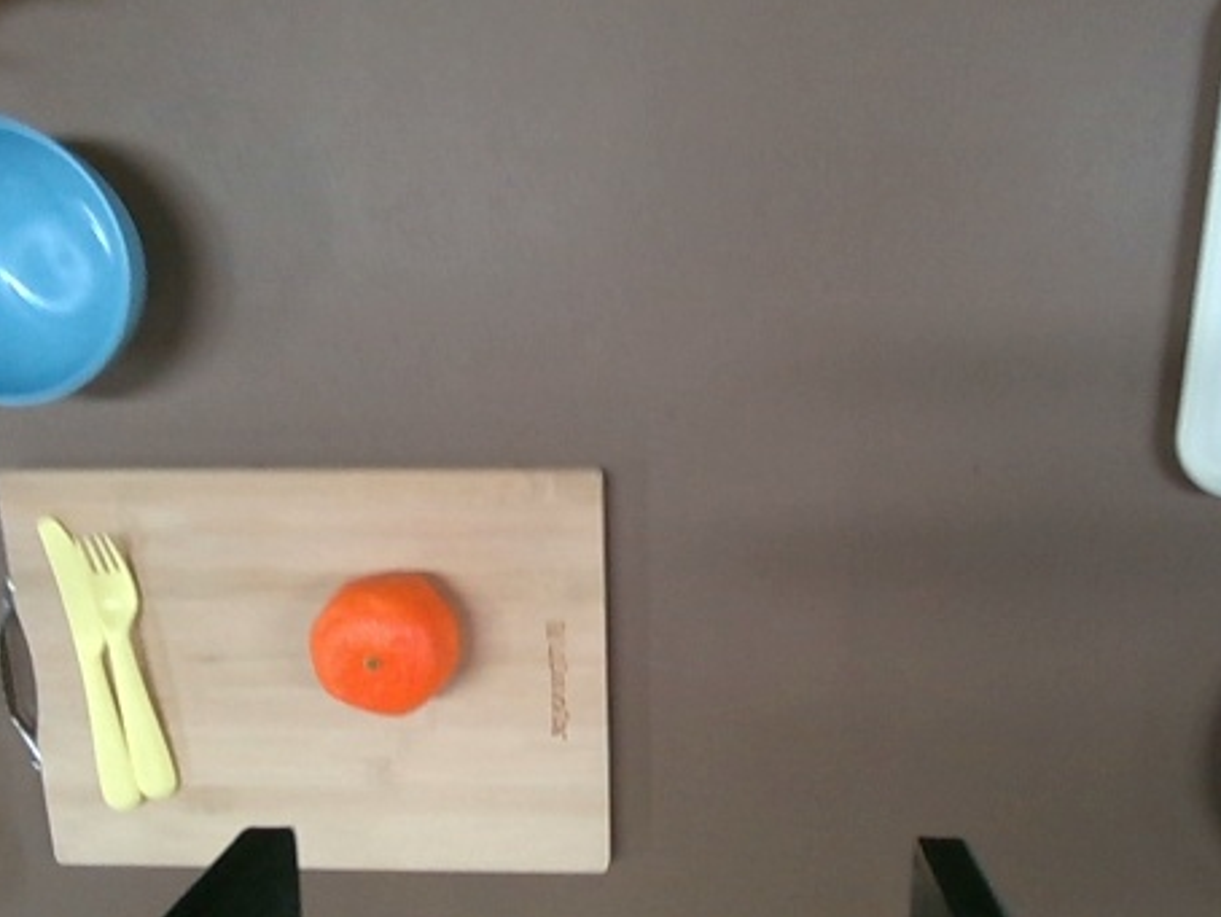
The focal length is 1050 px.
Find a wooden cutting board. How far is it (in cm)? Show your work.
Location: (488, 778)
Edges: (36, 670), (603, 670)
Apparent size = 603 - 36 = 567 px
Actual size ≈ 32.4 cm
Depth = focal length × actual size / apparent size = 1050 × 32.4 / 567 = 60.0 cm
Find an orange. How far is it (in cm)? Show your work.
Location: (385, 638)
Edges: (310, 644), (461, 644)
Apparent size = 461 - 310 = 151 px
Actual size ≈ 7.5 cm
Depth = focal length × actual size / apparent size = 1050 × 7.5 / 151 = 52.2 cm
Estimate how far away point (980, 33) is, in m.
0.515
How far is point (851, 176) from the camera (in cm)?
53.1
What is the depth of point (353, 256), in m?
0.544
